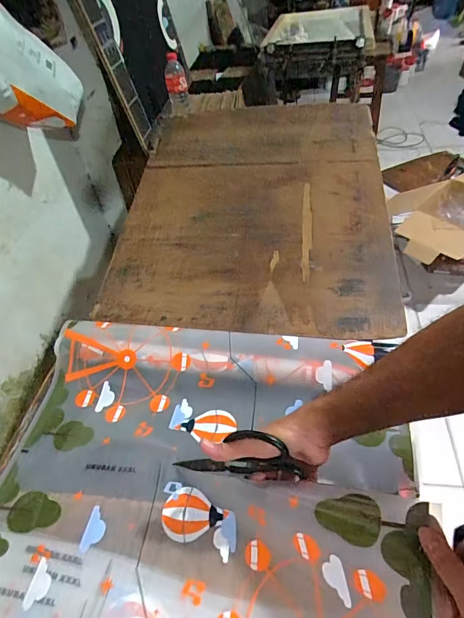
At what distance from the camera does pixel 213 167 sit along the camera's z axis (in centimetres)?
103.5

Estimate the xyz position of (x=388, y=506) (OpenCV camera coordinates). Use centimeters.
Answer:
(15.5, 19.6, 38.4)

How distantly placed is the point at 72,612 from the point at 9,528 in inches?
5.80

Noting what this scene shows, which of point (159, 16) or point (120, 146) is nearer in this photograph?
point (120, 146)

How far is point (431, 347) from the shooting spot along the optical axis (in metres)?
0.376

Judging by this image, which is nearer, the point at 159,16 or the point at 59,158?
the point at 59,158

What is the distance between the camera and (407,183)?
2.512 metres

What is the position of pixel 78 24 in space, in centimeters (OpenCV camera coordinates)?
(-41.8, -77.2, 105.4)

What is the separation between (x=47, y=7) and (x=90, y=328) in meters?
0.924

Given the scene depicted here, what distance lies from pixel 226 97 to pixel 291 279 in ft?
3.536

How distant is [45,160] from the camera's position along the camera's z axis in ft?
3.927

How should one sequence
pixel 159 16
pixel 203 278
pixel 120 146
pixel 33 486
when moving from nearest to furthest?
pixel 33 486 < pixel 203 278 < pixel 120 146 < pixel 159 16

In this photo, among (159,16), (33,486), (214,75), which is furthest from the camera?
(214,75)

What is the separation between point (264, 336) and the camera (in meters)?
0.670

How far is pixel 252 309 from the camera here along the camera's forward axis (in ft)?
2.462

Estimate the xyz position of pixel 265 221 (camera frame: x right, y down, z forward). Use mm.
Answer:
(78, -203, 899)

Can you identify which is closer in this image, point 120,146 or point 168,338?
point 168,338

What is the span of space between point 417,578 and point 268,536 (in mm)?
167

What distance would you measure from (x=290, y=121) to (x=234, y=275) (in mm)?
574

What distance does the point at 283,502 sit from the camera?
44.5 centimetres

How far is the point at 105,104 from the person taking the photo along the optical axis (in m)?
1.246

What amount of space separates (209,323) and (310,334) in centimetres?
19.1

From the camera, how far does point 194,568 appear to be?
0.472m
